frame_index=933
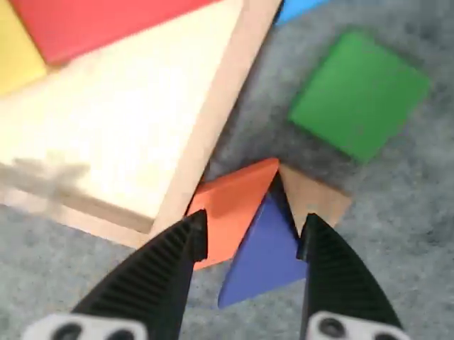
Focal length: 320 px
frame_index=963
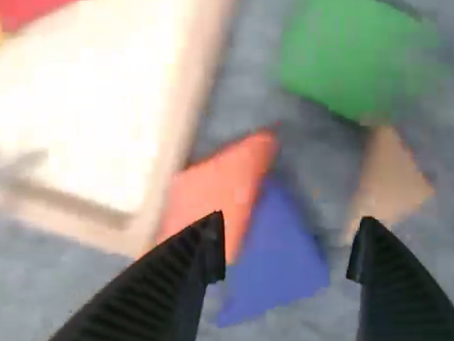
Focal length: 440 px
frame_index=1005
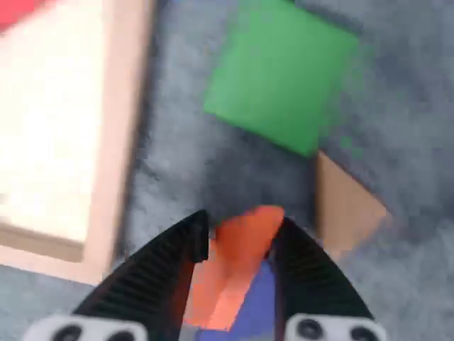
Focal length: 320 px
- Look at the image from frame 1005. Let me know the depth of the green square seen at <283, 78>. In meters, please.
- ~0.089m.
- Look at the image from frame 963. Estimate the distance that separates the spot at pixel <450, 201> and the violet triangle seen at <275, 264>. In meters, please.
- ~0.066m.
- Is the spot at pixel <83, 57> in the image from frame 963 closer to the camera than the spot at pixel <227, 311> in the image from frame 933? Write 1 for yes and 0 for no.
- 1
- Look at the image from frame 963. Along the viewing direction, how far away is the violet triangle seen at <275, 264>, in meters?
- ~0.157m.
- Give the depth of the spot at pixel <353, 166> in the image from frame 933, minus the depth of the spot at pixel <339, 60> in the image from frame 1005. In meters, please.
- 0.044m.
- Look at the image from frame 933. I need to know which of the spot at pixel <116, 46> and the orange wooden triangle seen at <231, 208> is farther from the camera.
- The orange wooden triangle seen at <231, 208>.
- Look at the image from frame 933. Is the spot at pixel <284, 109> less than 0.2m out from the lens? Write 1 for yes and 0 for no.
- 1
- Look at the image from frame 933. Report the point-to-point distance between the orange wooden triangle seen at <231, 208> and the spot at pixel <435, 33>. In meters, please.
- ~0.095m.
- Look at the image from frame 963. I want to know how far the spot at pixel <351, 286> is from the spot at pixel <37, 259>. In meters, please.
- ~0.118m.
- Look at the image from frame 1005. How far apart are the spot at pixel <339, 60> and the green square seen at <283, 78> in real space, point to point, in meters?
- ~0.015m.
